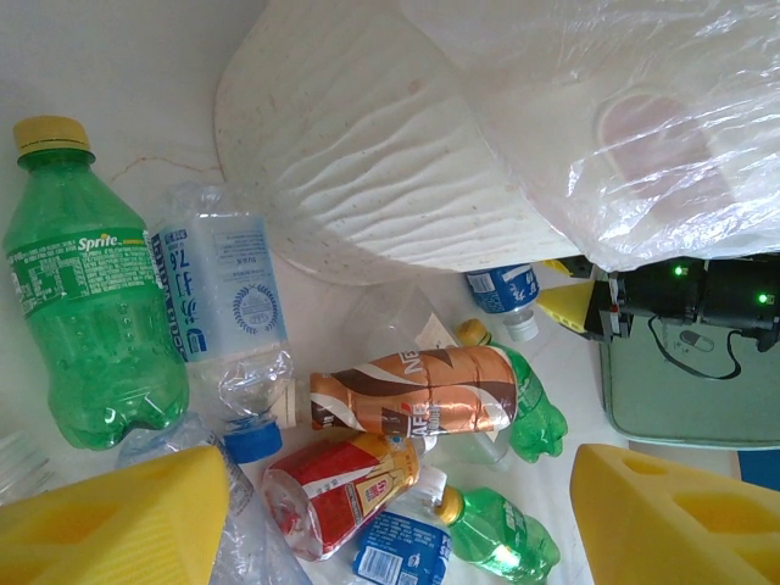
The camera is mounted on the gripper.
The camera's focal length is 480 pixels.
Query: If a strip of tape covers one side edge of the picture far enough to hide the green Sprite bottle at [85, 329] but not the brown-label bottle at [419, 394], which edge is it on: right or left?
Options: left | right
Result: left
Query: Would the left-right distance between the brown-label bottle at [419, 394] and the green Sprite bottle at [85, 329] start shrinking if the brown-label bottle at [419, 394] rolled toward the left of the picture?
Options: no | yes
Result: yes
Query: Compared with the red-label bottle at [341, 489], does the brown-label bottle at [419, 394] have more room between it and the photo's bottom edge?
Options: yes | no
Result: yes
